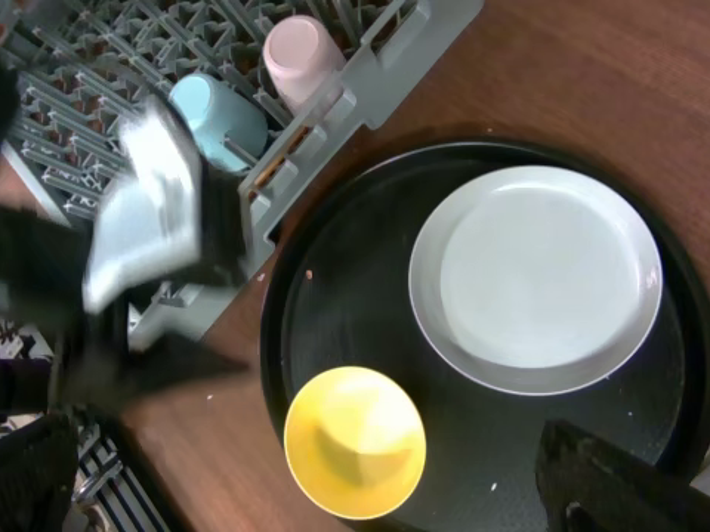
The yellow bowl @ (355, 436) closer than 650 millimetres to the fingertips?

Yes.

aim check on the blue cup, tolerance 37 millimetres

No.

Does the end effector need a leftward or rightward shift to align with the pale plate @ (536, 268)?

Right.

